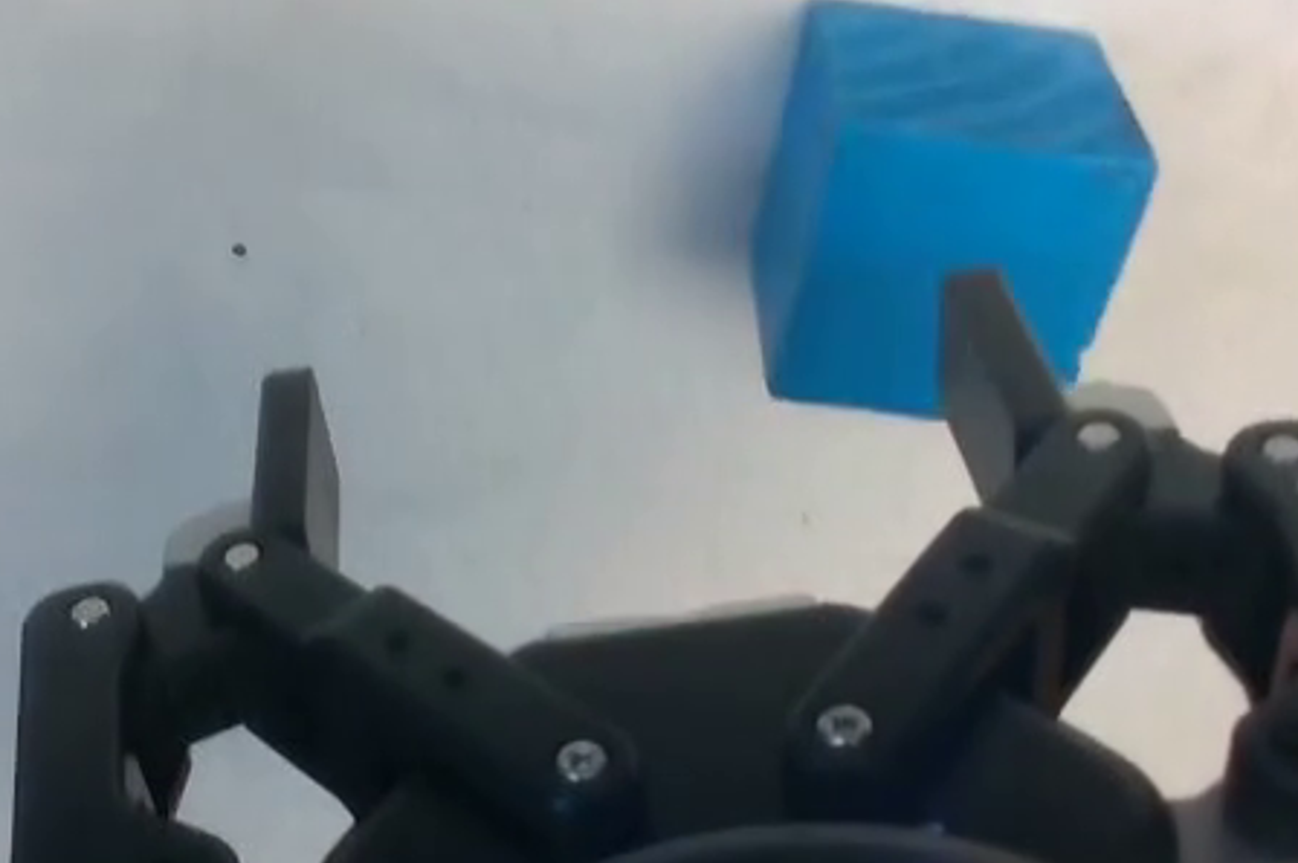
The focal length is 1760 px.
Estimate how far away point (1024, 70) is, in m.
0.285
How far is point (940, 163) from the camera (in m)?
0.265
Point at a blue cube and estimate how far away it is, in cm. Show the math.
Pixel: (948, 204)
Edges: (924, 415), (980, 20)
Span in the image = sqrt((980 - 924)^2 + (415 - 20)^2) = 399 px
Real span ≈ 6.7 cm
Distance from the camera = focal length * real span / span in the image = 1760 * 6.7 / 399 = 29.6 cm
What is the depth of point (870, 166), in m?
0.267
